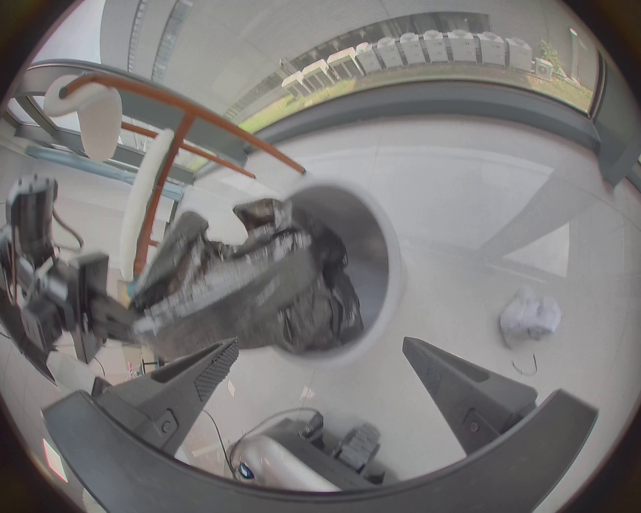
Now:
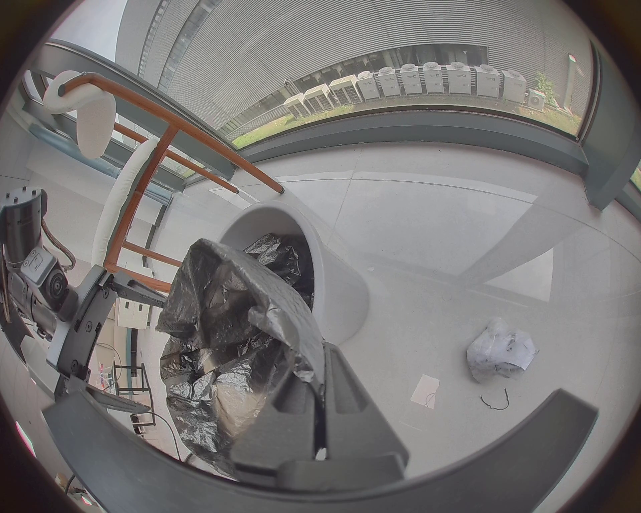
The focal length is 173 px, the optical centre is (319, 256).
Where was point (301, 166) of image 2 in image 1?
[320, 146]
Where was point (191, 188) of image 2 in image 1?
[202, 181]
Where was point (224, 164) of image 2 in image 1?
[237, 151]
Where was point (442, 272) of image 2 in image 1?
[474, 243]
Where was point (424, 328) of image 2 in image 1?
[460, 298]
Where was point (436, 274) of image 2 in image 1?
[469, 246]
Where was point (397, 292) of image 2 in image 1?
[433, 265]
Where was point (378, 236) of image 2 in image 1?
[410, 211]
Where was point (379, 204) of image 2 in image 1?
[408, 179]
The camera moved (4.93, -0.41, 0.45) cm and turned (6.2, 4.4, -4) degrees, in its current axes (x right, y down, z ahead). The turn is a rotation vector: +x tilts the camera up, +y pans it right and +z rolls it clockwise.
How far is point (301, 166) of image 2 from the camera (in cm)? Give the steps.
Same point in image 1: (320, 146)
Lens distortion: too large to triangulate
Depth ≈ 56.6 cm
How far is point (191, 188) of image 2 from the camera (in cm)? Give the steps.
Same point in image 1: (202, 181)
Lens distortion: too large to triangulate
Depth ≈ 141.8 cm
